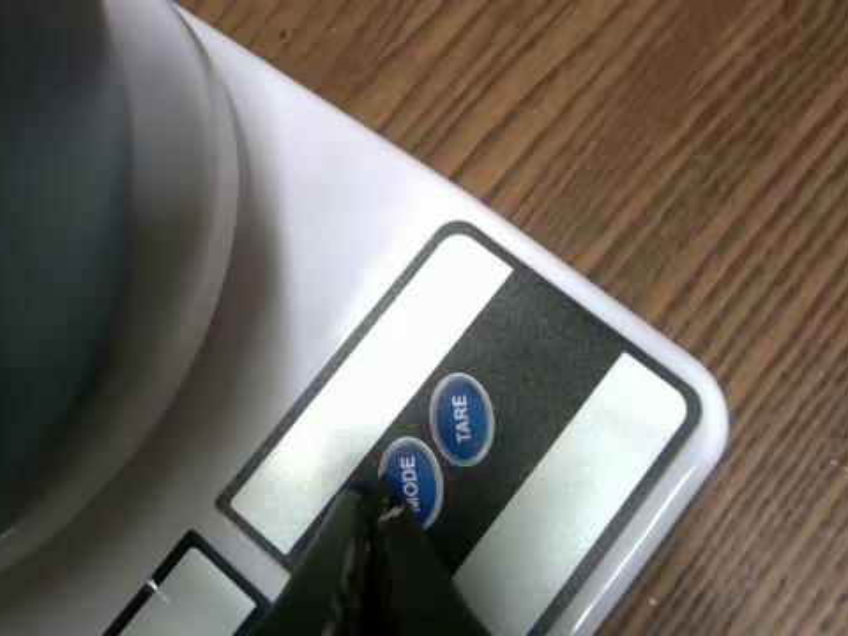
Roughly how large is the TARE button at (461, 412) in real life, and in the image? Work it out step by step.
Physical span ≈ 1.6 cm
Endpoints: (461, 373), (461, 465)
Apparent span = 465 − 373 = 92 px
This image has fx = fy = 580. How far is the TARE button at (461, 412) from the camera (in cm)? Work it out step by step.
Distance = focal length × physical span / apparent span = 580 × 1.6 / 92 = 10.1 cm
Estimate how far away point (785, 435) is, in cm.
10.6
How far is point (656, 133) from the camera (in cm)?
12.6
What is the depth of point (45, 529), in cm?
9.9
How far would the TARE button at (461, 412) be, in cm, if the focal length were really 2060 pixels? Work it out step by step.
Distance = focal length × physical span / apparent span = 2060 × 1.6 / 92 = 35.8 cm
